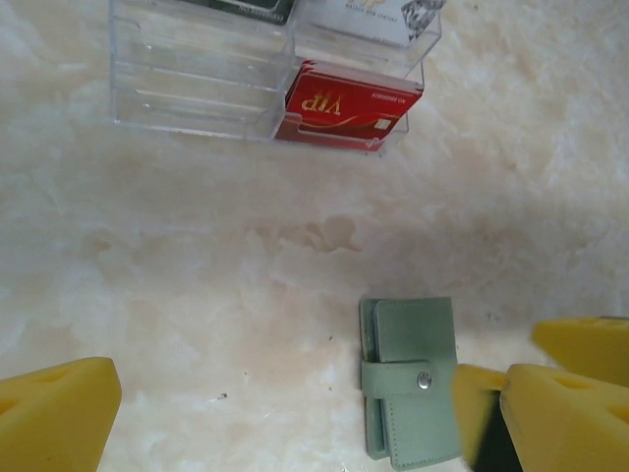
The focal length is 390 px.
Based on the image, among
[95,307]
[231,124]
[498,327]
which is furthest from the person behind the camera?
[498,327]

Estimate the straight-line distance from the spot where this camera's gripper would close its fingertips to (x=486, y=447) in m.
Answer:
0.097

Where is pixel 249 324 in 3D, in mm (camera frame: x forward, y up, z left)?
(237, -52, 36)

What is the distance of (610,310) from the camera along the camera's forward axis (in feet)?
1.296

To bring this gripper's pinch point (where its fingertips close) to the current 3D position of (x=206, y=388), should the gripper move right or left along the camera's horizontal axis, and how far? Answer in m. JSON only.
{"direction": "left", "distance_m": 0.058}

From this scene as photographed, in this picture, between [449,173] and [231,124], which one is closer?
[231,124]

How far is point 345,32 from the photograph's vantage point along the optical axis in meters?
0.249

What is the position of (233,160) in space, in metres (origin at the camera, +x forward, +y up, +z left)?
(0.255, 0.052, 0.049)

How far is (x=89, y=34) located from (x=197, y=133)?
0.084 meters

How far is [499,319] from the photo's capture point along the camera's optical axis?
1.071 feet

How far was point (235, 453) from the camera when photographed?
21.8 centimetres

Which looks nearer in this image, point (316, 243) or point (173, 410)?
point (173, 410)

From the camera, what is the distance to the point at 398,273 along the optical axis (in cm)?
29.2

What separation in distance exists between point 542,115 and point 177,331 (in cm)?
42.8

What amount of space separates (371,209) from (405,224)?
0.033 m

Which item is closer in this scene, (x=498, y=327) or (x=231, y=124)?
(x=231, y=124)

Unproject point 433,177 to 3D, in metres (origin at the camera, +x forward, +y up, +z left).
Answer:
(0.328, 0.053, -0.107)

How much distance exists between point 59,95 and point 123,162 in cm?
5.0

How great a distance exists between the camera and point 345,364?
0.258m

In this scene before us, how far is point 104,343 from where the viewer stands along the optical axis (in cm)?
20.3

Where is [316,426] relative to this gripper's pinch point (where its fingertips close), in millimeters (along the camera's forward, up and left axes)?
(147, -83, -5)

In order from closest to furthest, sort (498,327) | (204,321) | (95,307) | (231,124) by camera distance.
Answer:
1. (95,307)
2. (204,321)
3. (231,124)
4. (498,327)

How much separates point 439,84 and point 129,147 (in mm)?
277

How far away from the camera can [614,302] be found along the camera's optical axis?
401 millimetres

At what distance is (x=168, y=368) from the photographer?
8.40 inches

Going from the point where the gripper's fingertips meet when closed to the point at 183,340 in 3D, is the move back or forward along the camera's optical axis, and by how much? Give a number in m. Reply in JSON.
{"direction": "forward", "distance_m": 0.126}

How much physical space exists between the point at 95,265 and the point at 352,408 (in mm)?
180
